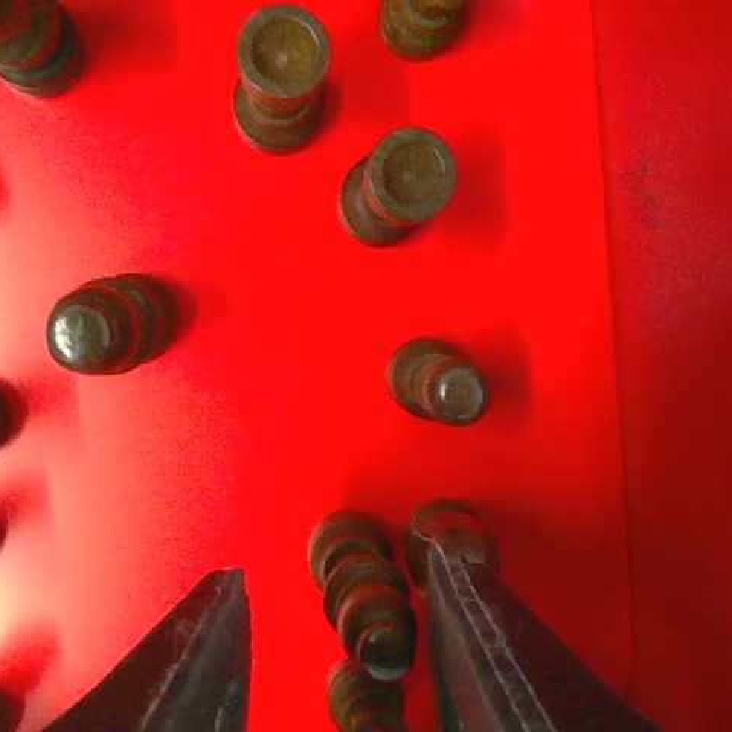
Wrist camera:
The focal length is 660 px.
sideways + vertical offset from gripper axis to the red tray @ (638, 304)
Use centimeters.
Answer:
5.4 cm right, then 3.0 cm up.
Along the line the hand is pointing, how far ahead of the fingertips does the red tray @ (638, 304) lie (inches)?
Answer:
1.9 in.
